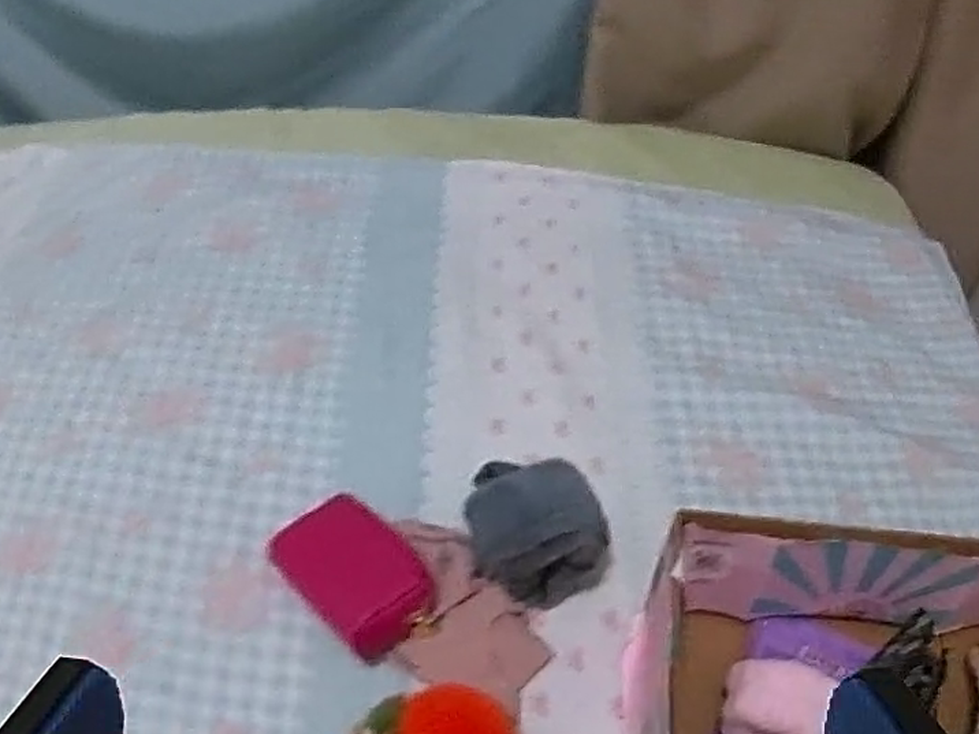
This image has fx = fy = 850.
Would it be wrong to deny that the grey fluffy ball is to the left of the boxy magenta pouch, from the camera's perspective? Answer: no
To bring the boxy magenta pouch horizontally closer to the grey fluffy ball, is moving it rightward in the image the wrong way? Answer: no
